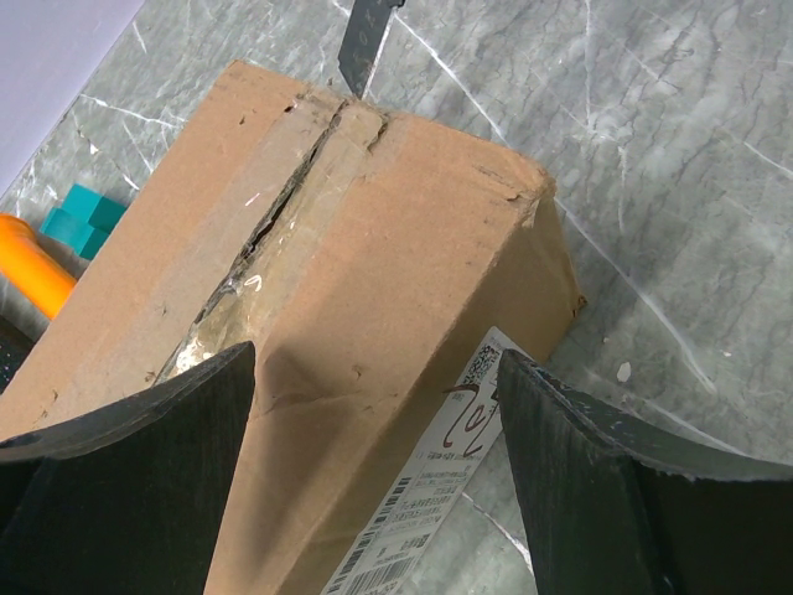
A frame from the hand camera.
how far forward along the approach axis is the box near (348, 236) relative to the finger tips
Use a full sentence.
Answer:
The remaining forward travel before the fingers are even with the box near (348, 236) is 3.4 cm.
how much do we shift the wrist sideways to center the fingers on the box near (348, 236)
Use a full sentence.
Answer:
To be in line with the box near (348, 236), the fingertips should slide 0.9 cm to the left.
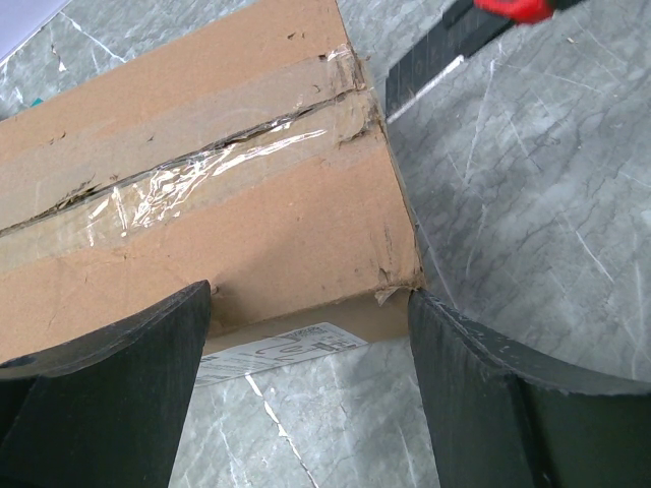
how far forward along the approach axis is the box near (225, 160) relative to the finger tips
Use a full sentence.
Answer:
The remaining forward travel before the fingers are even with the box near (225, 160) is 5.5 cm.
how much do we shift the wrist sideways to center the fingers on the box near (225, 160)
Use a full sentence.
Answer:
To be in line with the box near (225, 160), the fingertips should slide 3.7 cm to the left.
